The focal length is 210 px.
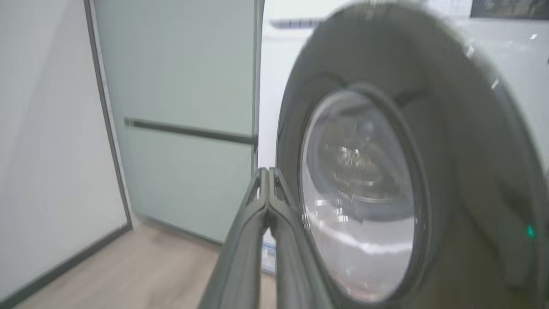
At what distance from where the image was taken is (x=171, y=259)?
2.657ft

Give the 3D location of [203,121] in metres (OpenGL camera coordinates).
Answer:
(-0.200, 0.079, -0.614)

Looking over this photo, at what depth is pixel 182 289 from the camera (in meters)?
0.700

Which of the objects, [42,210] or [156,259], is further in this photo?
[156,259]

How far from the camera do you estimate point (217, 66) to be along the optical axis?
1.775ft

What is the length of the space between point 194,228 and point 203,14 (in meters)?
0.707

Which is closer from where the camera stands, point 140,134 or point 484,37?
point 484,37

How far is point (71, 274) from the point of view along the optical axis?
711mm

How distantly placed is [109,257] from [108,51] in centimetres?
75.9

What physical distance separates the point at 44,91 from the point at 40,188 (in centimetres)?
29.7

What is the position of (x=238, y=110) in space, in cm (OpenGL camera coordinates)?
(-9.0, 9.9, -56.1)

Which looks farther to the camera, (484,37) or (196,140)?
(196,140)

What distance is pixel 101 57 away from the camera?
2.256 ft

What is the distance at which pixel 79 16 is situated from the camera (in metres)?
0.621

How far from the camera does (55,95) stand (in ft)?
2.008

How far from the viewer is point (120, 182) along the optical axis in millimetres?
854

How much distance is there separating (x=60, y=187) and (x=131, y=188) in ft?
0.763

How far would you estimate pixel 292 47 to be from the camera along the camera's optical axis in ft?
1.511

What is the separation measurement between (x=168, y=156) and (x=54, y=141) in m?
0.343

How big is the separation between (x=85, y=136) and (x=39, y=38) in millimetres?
310

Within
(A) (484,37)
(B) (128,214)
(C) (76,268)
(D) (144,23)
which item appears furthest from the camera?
(B) (128,214)

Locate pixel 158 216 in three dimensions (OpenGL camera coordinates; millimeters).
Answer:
(-470, -281, -864)

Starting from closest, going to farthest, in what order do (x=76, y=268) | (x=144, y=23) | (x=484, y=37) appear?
(x=484, y=37), (x=144, y=23), (x=76, y=268)
